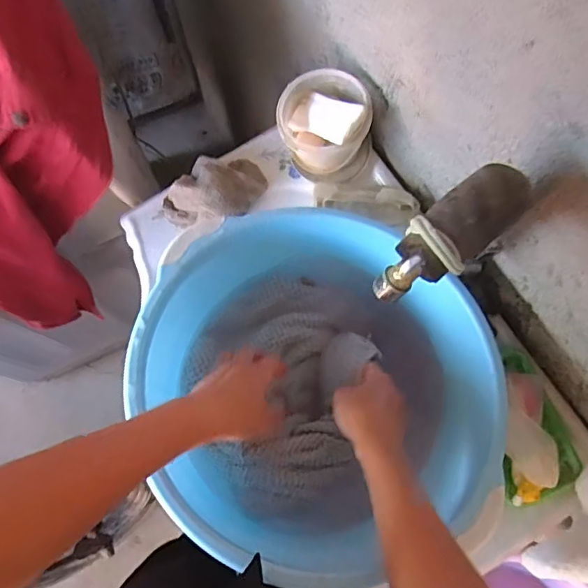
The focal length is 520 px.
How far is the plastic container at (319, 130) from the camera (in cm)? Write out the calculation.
Edge pixels: (324, 68), (324, 177)
Physical size ≈ 13.9 cm
Size in pixels = 177 − 68 = 109 px
Distance = focal length × physical size ÷ size in pixels = 520 × 13.9 ÷ 109 = 66.3 cm
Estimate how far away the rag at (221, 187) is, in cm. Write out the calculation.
Edge pixels: (162, 203), (267, 181)
Physical size ≈ 14.0 cm
Size in pixels = √((267 − 162)² + (203 − 181)²) = 107 px
Distance = focal length × physical size ÷ size in pixels = 520 × 14.0 ÷ 107 = 68.0 cm
